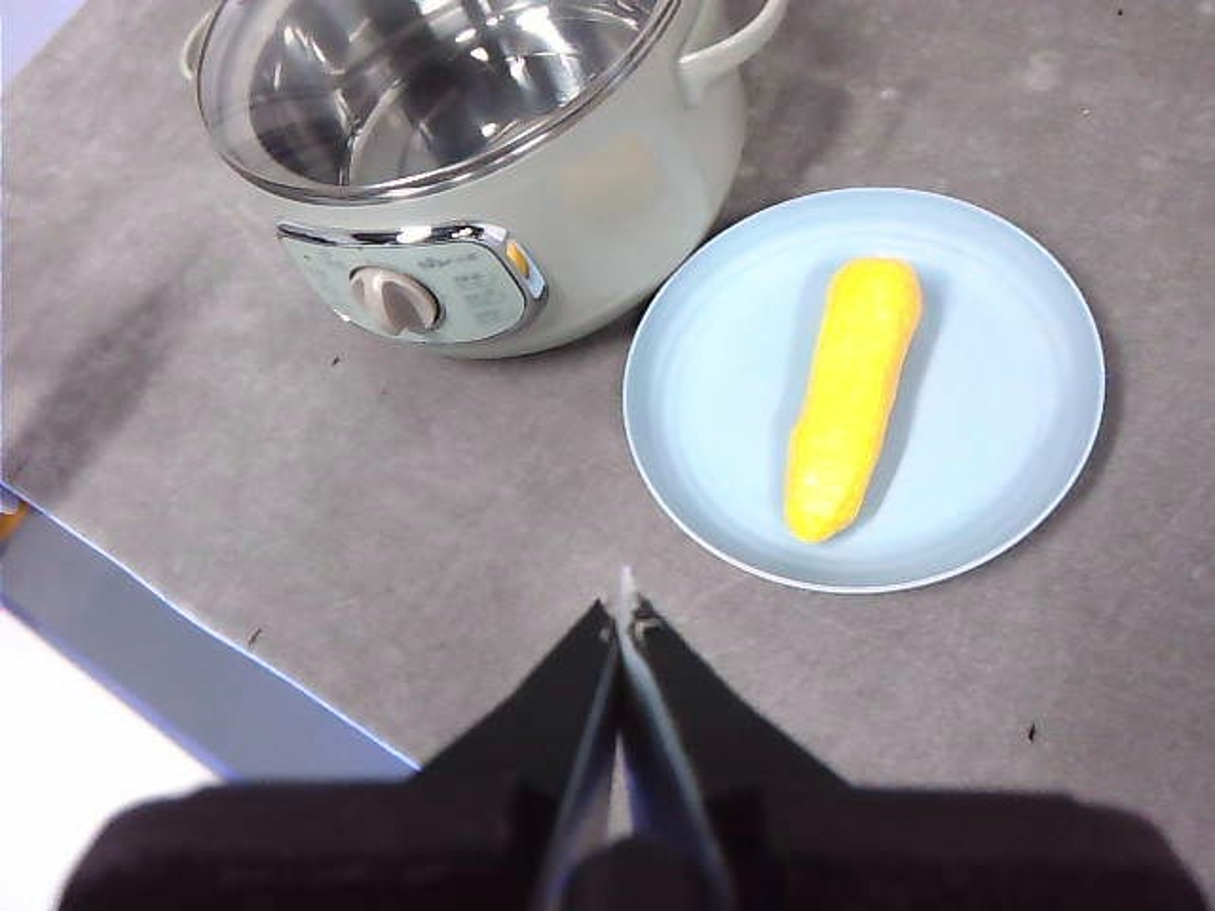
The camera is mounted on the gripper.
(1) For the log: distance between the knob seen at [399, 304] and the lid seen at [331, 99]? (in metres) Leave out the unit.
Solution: 0.145
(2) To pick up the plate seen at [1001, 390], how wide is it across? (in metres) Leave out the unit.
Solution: 0.197
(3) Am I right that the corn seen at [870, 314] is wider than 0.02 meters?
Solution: yep
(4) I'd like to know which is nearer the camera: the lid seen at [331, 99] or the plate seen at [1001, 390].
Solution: plate
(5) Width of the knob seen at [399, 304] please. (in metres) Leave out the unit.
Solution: 0.037
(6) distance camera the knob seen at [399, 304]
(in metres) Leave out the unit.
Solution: 0.354
